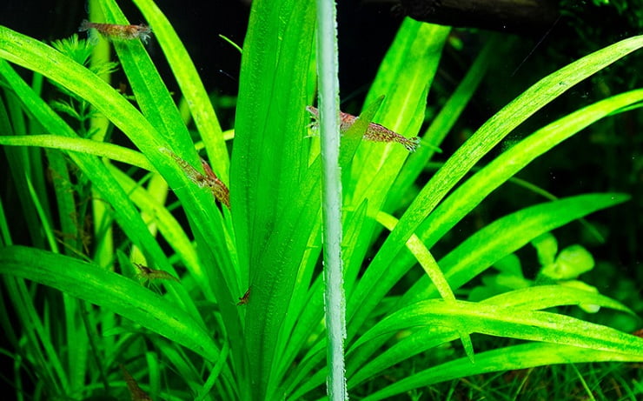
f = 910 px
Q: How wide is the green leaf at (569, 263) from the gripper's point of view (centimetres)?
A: 0.9 centimetres
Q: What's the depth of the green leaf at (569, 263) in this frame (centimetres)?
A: 26.3 centimetres
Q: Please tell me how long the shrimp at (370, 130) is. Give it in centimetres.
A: 2.4 centimetres
